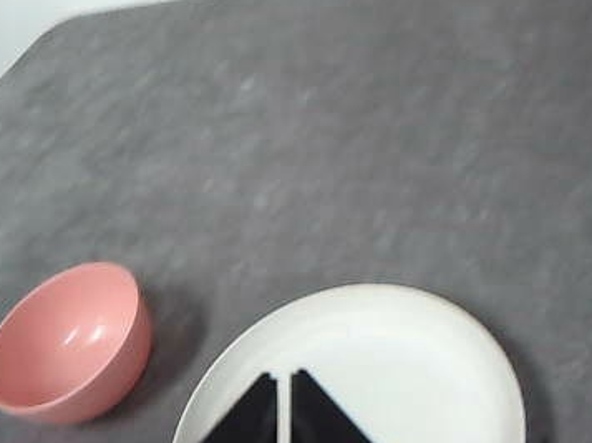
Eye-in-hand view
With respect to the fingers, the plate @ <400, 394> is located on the right.
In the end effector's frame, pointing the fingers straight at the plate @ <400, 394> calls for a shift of 2.7 inches right and 7.0 inches down.
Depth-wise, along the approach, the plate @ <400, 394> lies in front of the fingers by 10.3 inches.
